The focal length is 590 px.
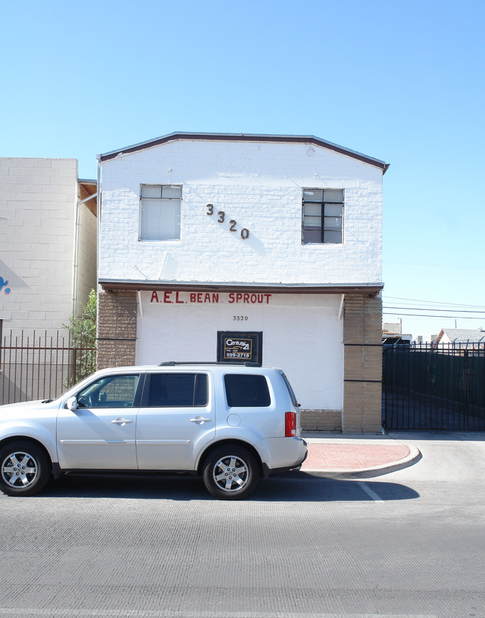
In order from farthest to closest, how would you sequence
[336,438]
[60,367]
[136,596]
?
[60,367] > [336,438] > [136,596]

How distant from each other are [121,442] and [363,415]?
270 inches

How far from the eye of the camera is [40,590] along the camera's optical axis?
459 cm

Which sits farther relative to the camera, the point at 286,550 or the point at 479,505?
the point at 479,505

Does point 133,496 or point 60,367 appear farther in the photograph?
point 60,367

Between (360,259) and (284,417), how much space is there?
6.29 m

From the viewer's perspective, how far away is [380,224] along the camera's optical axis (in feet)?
43.1

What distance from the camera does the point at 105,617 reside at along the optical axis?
4.14 metres

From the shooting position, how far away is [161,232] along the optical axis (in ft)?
43.2

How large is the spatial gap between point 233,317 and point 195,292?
102cm

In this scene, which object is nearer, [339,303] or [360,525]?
[360,525]

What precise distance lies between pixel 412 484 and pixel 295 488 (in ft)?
6.32

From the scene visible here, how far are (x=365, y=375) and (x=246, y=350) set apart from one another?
268 cm

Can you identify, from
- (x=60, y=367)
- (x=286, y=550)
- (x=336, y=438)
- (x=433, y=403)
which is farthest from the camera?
(x=433, y=403)

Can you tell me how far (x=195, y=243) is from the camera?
13.0 m

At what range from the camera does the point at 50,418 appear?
7.63m

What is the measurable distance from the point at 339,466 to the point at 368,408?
3.47m

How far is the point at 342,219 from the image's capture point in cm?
1323

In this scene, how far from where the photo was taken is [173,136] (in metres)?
13.1

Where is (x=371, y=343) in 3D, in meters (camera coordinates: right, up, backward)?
(2.86, -0.76, -13.00)

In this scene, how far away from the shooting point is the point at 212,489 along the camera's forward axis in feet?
24.8

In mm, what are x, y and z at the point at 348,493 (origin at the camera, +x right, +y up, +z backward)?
(1512, -2632, -8383)

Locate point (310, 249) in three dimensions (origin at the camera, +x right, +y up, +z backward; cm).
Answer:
(152, 133, -1309)
